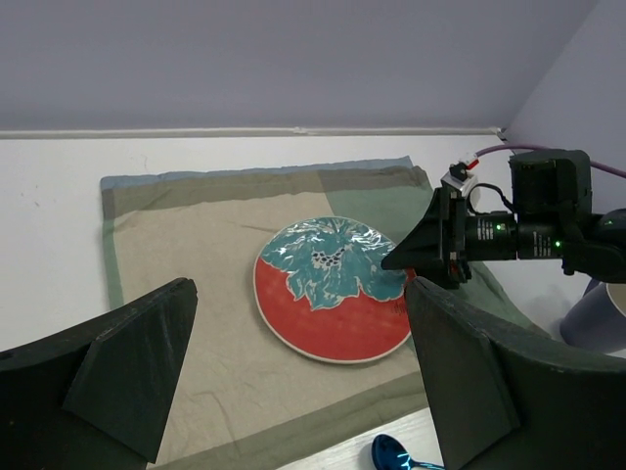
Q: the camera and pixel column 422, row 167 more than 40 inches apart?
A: no
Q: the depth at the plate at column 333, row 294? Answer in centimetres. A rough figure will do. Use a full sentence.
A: Looking through the camera, the plate at column 333, row 294 is about 49 centimetres away.
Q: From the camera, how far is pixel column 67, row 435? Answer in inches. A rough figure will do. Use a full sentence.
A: The range from the camera to pixel column 67, row 435 is 3 inches.
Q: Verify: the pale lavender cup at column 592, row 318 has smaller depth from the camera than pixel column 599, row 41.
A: yes
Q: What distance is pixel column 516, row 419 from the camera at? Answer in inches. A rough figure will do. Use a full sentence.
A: Relative to the camera, pixel column 516, row 419 sits at a depth of 3 inches.
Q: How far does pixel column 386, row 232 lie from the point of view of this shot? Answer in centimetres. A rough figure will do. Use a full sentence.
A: Relative to the camera, pixel column 386, row 232 sits at a depth of 60 centimetres.
